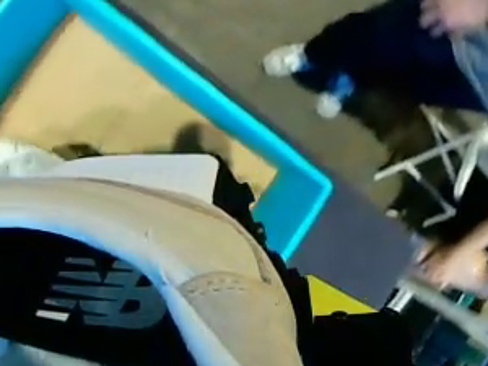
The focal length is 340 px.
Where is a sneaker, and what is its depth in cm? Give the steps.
Location: (287, 61)
Endpoints: (264, 66), (304, 56)
Span in pixels = √((304 − 264)² + (66 − 56)²) = 41 px
Physical span ≈ 14.8 cm
Distance from the camera = focal length × physical span ÷ span in pixels = 340 × 14.8 ÷ 41 = 122.7 cm
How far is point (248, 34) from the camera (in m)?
1.225
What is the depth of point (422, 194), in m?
1.591
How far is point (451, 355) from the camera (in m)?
1.091
